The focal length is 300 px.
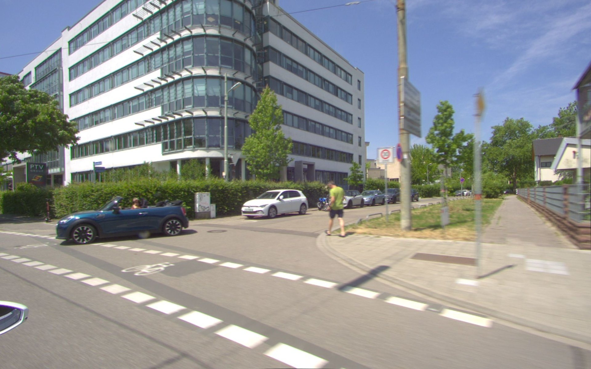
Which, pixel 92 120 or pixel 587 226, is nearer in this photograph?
pixel 587 226

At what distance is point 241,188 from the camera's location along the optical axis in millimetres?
17981

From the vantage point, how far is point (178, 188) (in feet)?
50.6

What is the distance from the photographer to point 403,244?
8.03 meters

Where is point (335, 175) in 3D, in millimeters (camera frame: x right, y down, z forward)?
(5888, -2060, 44443)

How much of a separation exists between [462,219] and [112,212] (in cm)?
1358

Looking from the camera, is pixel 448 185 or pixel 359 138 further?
pixel 359 138

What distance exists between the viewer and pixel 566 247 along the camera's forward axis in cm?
698

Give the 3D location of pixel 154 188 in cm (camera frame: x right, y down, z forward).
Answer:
(-696, -11, 1490)

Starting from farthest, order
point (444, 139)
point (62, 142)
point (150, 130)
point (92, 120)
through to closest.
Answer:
point (92, 120)
point (150, 130)
point (62, 142)
point (444, 139)

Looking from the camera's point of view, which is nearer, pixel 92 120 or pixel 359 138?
pixel 92 120

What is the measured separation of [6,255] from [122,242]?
2602mm

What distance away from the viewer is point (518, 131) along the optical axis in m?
75.2

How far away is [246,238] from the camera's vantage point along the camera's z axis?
30.9 feet

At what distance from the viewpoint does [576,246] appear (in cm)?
706

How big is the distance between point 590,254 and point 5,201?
35.6 m

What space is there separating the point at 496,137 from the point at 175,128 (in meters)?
83.0

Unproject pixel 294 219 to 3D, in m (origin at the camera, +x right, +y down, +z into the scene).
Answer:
(-0.08, 1.41, 14.99)

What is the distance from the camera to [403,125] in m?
8.71

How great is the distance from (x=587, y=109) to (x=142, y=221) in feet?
46.8

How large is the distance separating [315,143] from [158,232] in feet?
102

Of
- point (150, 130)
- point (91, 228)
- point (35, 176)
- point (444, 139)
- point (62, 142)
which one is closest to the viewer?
point (91, 228)

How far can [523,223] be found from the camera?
12079 millimetres
